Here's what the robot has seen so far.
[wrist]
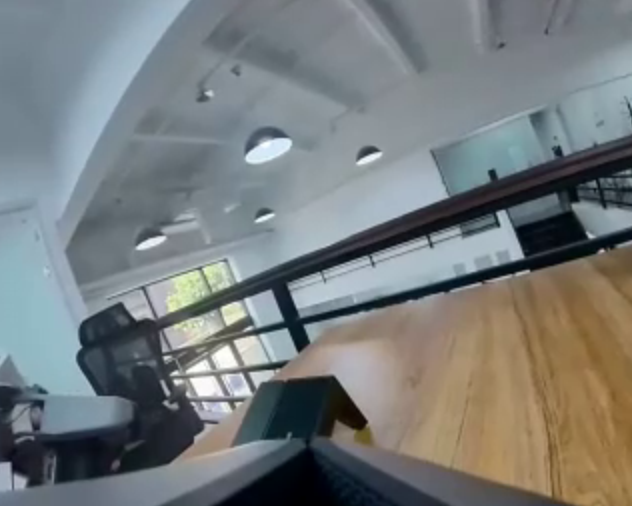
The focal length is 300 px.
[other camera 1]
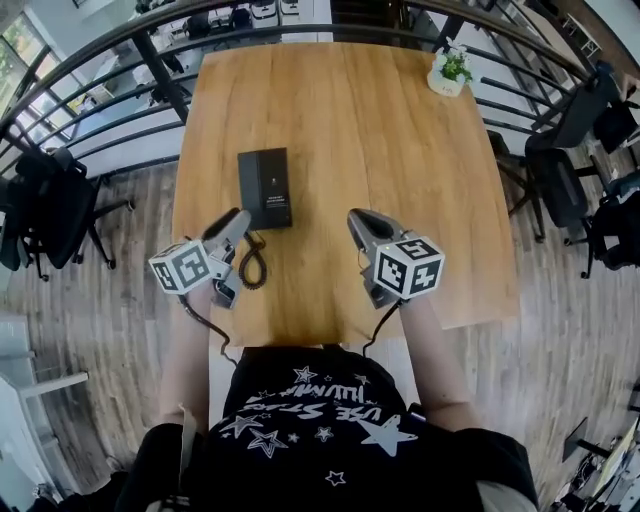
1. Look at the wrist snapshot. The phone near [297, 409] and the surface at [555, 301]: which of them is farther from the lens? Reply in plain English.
The surface at [555, 301], it's more distant.
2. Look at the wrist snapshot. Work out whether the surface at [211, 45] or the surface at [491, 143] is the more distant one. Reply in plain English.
The surface at [491, 143] is further away.
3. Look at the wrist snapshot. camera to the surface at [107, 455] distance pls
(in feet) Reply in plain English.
The depth is 0.6 feet.
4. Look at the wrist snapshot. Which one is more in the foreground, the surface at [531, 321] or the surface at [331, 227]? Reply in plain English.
The closer one is the surface at [531, 321].
